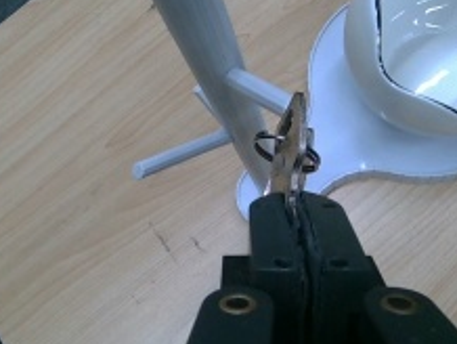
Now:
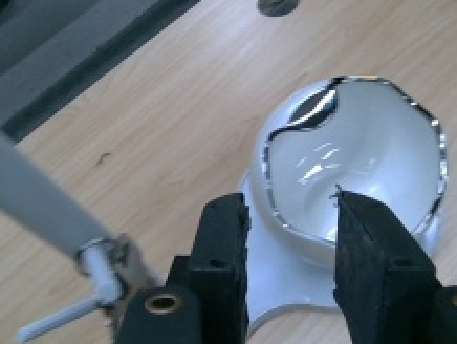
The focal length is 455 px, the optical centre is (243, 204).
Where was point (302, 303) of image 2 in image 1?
[380, 170]
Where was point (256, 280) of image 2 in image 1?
[332, 144]
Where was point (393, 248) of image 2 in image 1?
on the gripper
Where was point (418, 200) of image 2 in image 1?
out of view
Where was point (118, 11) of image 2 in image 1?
out of view
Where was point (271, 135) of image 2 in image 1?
out of view
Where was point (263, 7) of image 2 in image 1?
out of view
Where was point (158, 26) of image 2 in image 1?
out of view
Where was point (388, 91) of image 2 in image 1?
out of view
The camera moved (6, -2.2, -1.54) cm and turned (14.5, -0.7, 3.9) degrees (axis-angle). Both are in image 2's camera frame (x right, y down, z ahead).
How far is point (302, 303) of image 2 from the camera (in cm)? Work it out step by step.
Match in image 1: (380, 170)
Lens distortion: small
With the camera's turn undone = (380, 170) rotated by (-14.5, 0.7, -3.9) degrees = (389, 276)
Disparity in x = 389 - 302 = 87 px
Pixels from centre = 389 - 243 = 146 px
Depth = (focal length * move right - pixels from centre * move ahead) / disparity = (455 * 6 - 146 * (-1.54)) / 87 = (2730 - (-224.84)) / 87 = 2954.84 / 87 = 34.0 cm
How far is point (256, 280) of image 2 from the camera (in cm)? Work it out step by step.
Match in image 1: (332, 144)
Lens distortion: small
With the camera's turn undone = (332, 144) rotated by (-14.5, 0.7, -3.9) degrees = (337, 254)
Disparity in x = 337 - 256 = 81 px
Pixels from centre = 337 - 243 = 94 px
Depth = (focal length * move right - pixels from centre * move ahead) / disparity = (455 * 6 - 94 * (-1.54)) / 81 = (2730 - (-144.76)) / 81 = 2874.76 / 81 = 35.5 cm
